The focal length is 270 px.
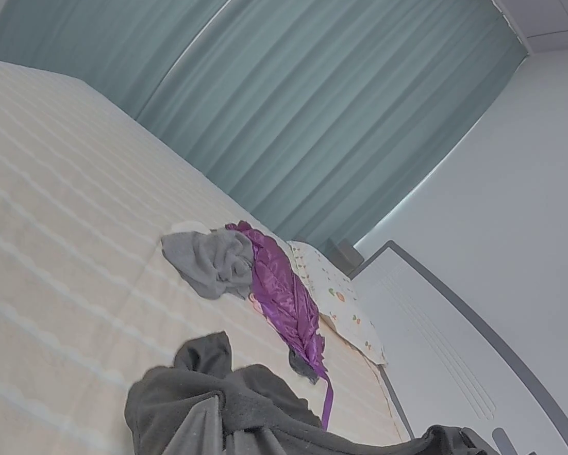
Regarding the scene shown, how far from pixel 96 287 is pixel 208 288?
217 mm

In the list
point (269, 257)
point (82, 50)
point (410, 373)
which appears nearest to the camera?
point (269, 257)

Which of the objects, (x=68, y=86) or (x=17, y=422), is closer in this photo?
(x=17, y=422)

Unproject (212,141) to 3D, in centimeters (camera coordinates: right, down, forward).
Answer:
(-43.2, -55.2, 163.6)

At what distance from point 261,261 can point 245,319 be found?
145 millimetres

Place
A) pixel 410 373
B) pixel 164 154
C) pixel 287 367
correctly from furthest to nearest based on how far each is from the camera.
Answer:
pixel 164 154 → pixel 410 373 → pixel 287 367

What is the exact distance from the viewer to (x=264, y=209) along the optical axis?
181.4 centimetres

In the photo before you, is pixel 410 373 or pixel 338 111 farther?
pixel 338 111

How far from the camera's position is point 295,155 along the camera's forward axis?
1726mm

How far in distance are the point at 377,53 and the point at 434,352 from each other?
1.692 meters

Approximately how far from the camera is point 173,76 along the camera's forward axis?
58.17 inches

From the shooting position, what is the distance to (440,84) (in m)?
1.678

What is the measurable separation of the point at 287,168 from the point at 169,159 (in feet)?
2.672

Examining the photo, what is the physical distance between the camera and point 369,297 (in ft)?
4.601

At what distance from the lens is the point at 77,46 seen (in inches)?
50.84

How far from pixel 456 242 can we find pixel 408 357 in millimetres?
628

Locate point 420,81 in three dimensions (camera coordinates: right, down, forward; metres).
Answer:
(0.938, -0.981, 1.661)

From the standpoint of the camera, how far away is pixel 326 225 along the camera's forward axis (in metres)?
1.903

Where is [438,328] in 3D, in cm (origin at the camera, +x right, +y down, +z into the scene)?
(63.9, 37.8, 98.6)

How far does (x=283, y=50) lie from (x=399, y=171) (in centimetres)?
107.1

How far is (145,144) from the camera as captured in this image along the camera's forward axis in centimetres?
104.2

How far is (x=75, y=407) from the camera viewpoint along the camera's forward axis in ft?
0.548

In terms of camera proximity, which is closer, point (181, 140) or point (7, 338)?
point (7, 338)
